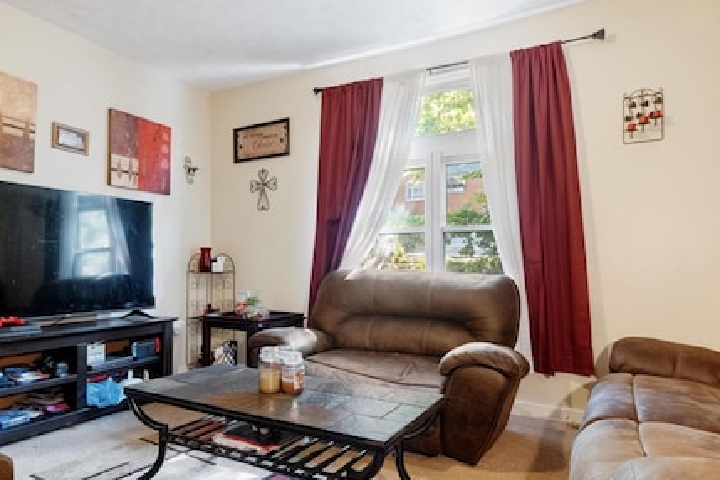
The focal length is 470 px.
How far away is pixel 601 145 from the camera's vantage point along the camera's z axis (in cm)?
309

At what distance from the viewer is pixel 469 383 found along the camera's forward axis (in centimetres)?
224

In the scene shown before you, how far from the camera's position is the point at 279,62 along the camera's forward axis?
388cm

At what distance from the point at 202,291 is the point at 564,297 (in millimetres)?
2976

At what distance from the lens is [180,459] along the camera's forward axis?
2173 millimetres

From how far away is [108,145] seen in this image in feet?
11.3

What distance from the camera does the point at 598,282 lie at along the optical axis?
3044 mm

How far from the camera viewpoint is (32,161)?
9.53 ft

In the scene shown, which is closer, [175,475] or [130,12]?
[175,475]

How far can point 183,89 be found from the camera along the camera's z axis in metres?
4.17

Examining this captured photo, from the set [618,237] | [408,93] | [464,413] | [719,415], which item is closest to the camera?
[719,415]

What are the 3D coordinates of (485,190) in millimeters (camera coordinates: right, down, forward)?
(833, -318, 3295)

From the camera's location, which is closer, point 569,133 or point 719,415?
point 719,415

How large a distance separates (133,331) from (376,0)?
8.64ft

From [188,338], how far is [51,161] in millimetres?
1759

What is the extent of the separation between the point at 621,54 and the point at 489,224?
1241 mm

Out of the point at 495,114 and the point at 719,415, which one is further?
the point at 495,114

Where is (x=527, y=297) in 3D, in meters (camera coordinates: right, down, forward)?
(1.07, 0.39, 3.10)

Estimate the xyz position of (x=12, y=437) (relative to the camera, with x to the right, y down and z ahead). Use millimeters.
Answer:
(-1893, 1073, 2289)

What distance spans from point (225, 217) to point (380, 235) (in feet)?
4.99

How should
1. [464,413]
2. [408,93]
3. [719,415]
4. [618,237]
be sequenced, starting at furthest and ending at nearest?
1. [408,93]
2. [618,237]
3. [464,413]
4. [719,415]

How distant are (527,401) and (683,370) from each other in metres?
0.97

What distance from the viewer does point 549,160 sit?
3.12 metres
